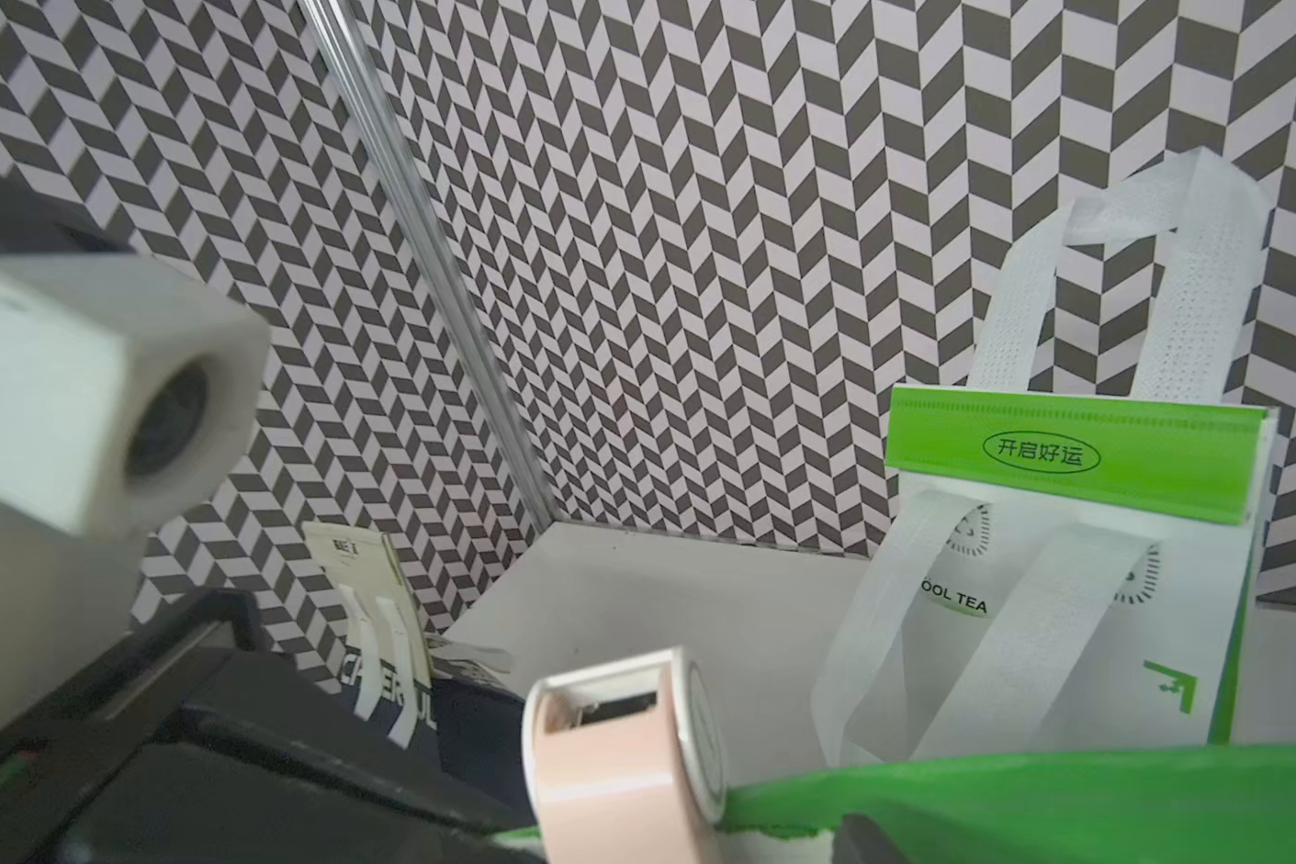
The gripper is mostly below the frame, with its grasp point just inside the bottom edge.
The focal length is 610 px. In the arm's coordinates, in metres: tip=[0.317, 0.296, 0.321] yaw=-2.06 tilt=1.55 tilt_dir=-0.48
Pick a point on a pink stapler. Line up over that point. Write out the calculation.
Pink stapler: at (627, 813)
Spot straight below the gripper: (607, 855)
Offset right in the image ~ 0.006 m
Offset up in the image ~ 0.000 m
Image right, in the arm's axes = (cos(yaw), sin(yaw)) = (cos(-2.06), sin(-2.06)) = (-0.470, -0.883)
Image up, in the arm's axes = (-sin(yaw), cos(yaw)) = (0.883, -0.470)
Move = offset right * image right + offset up * image up = 0.006 * (-0.470, -0.883) + 0.000 * (0.883, -0.470) = (-0.003, -0.005) m
Target = tip + move = (0.317, 0.296) + (-0.003, -0.005) = (0.314, 0.291) m
Length of the move = sqrt((-0.003)**2 + (-0.005)**2) = 0.006 m
Lined up to begin with (within 0.02 m)? 0.006 < 0.02, so yes
